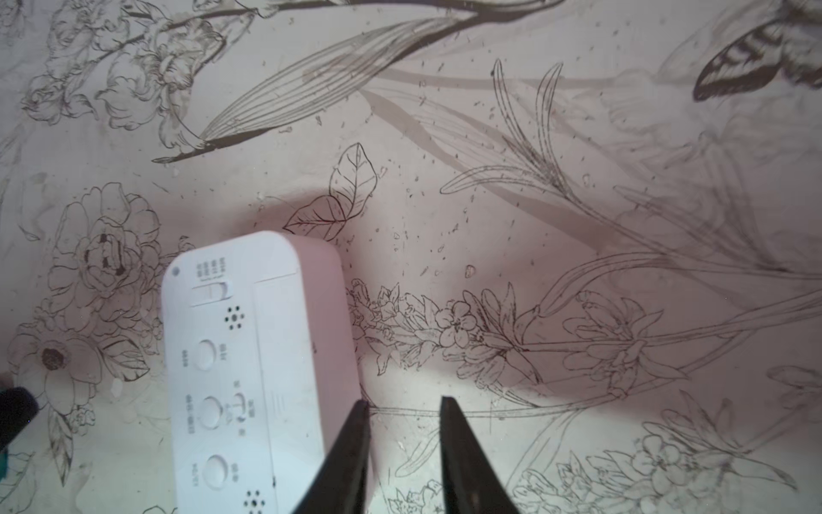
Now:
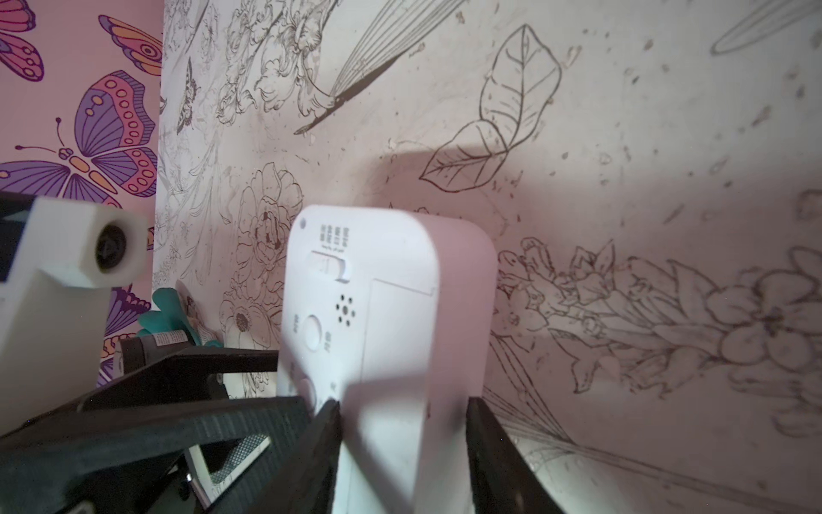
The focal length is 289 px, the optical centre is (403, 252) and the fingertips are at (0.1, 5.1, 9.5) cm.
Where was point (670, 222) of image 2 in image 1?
[422, 275]
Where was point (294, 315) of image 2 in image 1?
[181, 350]
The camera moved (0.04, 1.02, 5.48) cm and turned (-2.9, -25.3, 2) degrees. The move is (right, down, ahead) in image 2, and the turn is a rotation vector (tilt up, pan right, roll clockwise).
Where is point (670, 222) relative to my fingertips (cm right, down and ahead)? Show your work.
In image 1: (422, 275)
Lens distortion: small
With the camera's turn undone = (422, 275) rotated by (2.9, 25.3, -2) degrees = (564, 259)
Disparity in x = 564 − 670 = -106 px
Pixels from centre = 564 − 403 = 161 px
Depth = (focal length × move right − pixels from centre × move ahead) ÷ disparity = (289 × 0.04 − 161 × 5.48) ÷ (-106) = (11.56 − 882.28) ÷ (-106) = -870.72 ÷ (-106) = 8.2 cm
Right of the camera = (x − centre x) × depth ÷ focal length = (670 − 403) × 8.2 ÷ 289 = 7.6 cm
Down from the camera = (y − centre y) × depth ÷ focal length = (222 − 252) × 8.2 ÷ 289 = -0.9 cm
Offset = (right, down, depth) − fingertips = (7.6, -0.9, 8.2) − (0.1, 5.1, 9.5) = (7.5, -6.0, -1.3) cm
If I closed now, would that point be between the fingertips? no
